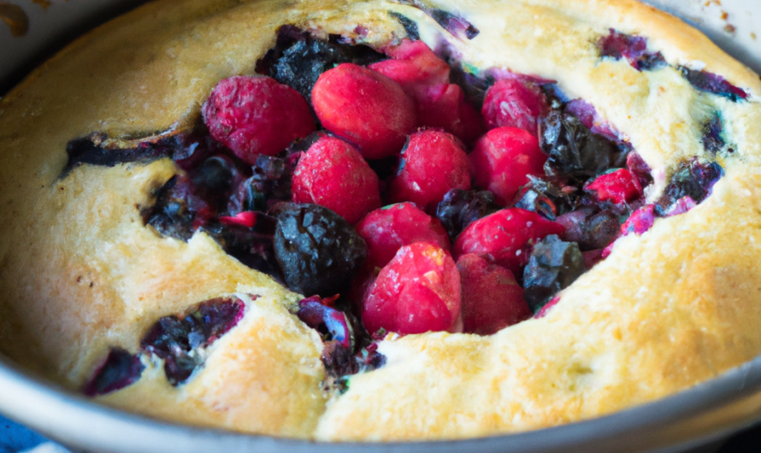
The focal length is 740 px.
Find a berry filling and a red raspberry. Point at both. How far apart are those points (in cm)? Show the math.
Berry filling: pixel (449, 195), depth ≈ 12.7 cm
Red raspberry: pixel (256, 115), depth ≈ 13.0 cm
Gap across the image ≈ 3.6 cm
Depth gap = 13.0 - 12.7 = 0.3 cm
Total distance = sqrt(gap across the image^2 + depth gap^2) = sqrt(3.6^2 + 0.3^2) = 3.6 cm
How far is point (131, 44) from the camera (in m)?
0.144
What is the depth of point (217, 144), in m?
0.133
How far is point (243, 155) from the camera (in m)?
0.132
